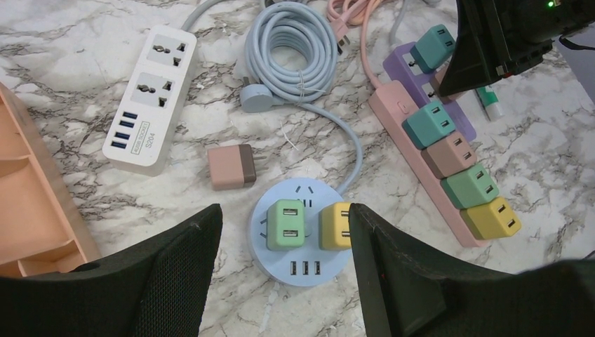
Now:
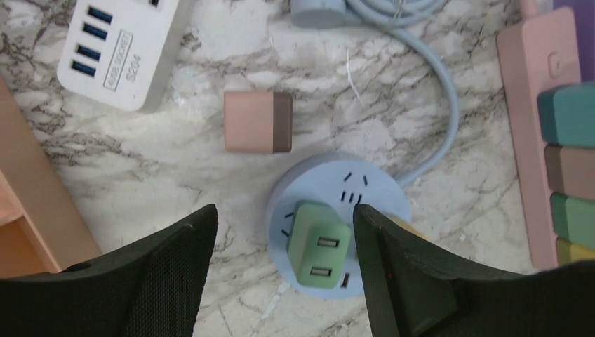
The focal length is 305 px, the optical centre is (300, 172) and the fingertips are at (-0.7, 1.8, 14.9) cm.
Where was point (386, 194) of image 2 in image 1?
[328, 197]
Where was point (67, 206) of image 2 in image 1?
[95, 248]
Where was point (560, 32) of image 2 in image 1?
[397, 91]
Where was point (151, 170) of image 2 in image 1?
[158, 215]
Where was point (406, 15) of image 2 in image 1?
[308, 94]
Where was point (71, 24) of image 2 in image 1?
[113, 122]
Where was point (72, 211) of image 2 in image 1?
[97, 255]
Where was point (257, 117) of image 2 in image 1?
[230, 159]
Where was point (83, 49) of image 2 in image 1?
[119, 134]
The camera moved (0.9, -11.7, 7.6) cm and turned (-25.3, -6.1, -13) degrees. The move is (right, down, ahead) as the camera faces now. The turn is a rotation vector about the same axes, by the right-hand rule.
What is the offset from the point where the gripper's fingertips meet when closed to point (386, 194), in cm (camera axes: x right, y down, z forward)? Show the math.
Same point in image 1: (328, 197)
Lens distortion: small
With the camera's turn undone = (328, 197) rotated by (25.3, 6.1, 13) degrees = (373, 68)
Disparity in y = 68 - 194 = -126 px
Pixels from centre = 68 - 172 = -104 px
Depth = (focal length * move down - pixels from centre * move ahead) / disparity = (305 * (-11.7) - (-104) * 7.6) / (-126) = (-3568.5 - (-790.4)) / (-126) = -2778.1 / (-126) = 22.0 cm
Right of the camera = (x - centre x) * depth / focal length = (386 - 300) * 22.0 / 305 = 6.2 cm
Down from the camera = (y - centre y) * depth / focal length = (194 - 172) * 22.0 / 305 = 1.6 cm
From the fingertips = (right, down, depth) - fingertips = (6.2, 1.6, 22.0) - (-0.7, 1.8, 14.9) = (6.9, -0.2, 7.1) cm
Between the fingers? no
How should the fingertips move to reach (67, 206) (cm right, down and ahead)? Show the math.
Same point in image 1: (95, 248)
Lens distortion: small
With the camera's turn undone = (95, 248) rotated by (25.3, 6.1, 13) degrees = (139, 69)
Disparity in y = 69 - 206 = -137 px
Pixels from centre = 69 - 172 = -103 px
Depth = (focal length * move down - pixels from centre * move ahead) / disparity = (305 * (-11.7) - (-103) * 7.6) / (-137) = (-3568.5 - (-782.8)) / (-137) = -2785.7 / (-137) = 20.3 cm
Right of the camera ≈ -15.7 cm
Down from the camera ≈ 2.3 cm
From the fingertips = (right, down, depth) - fingertips = (-15.7, 2.3, 20.3) - (-0.7, 1.8, 14.9) = (-15.0, 0.5, 5.4) cm
Between the fingers? no
